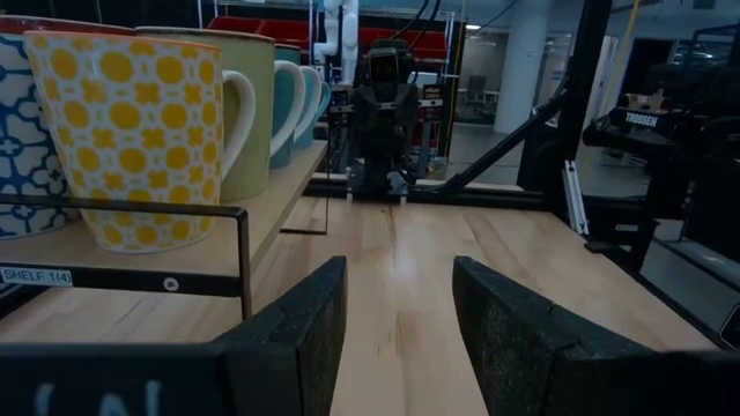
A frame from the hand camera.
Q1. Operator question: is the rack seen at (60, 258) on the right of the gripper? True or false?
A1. false

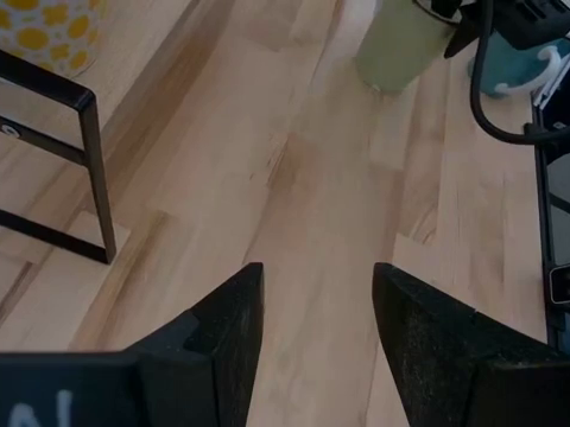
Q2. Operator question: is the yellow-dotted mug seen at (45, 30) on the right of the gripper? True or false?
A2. false

